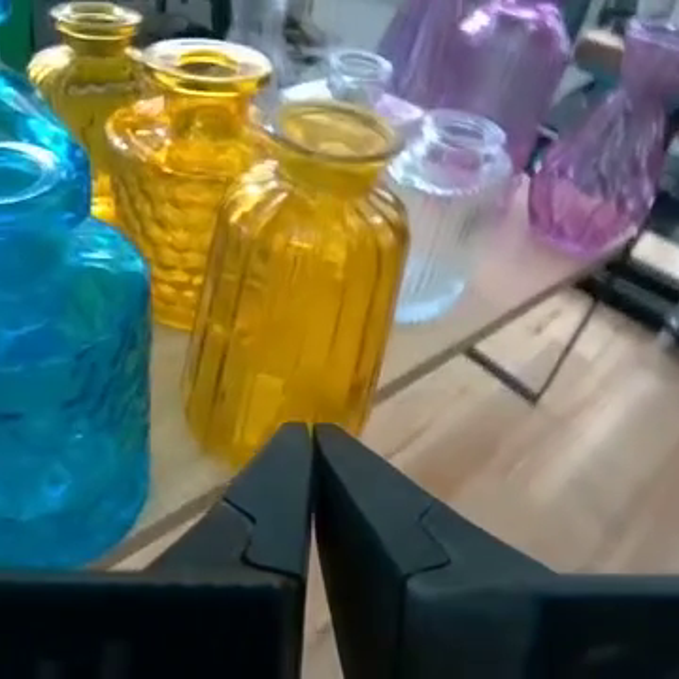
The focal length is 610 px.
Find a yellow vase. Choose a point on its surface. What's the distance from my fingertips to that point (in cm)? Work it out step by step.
Where the fingertips would meet: at (317, 451), depth ≈ 11.0 cm
Yellow vase: at (308, 251), depth ≈ 16.7 cm
Ahead = object depth − fingertip depth = 16.7 − 11.0 = 5.7 cm
Right of the fingertips ≈ 0.3 cm
Down from the fingertips ≈ -4.4 cm
Total distance = √(ahead² + right² + down²) = √(5.7² + 0.3² + (-4.4)²) = 7.2 cm
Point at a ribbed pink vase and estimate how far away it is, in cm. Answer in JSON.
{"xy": [593, 187], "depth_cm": 31.0}
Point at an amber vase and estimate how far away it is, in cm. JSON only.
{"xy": [82, 72], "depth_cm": 23.6}
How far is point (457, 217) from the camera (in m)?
0.244
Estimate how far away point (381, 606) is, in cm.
6.6
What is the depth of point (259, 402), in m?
0.192
